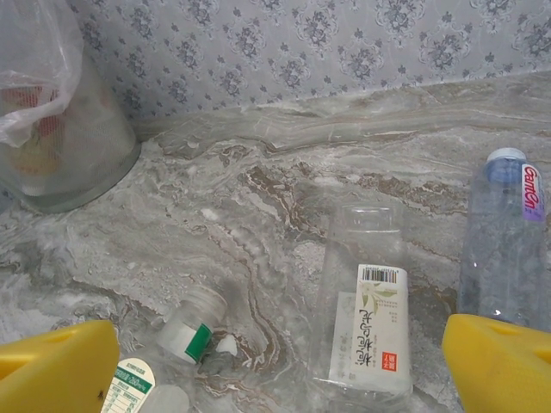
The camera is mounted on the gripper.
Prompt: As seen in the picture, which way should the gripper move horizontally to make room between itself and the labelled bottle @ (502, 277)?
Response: left

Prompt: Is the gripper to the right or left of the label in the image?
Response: left

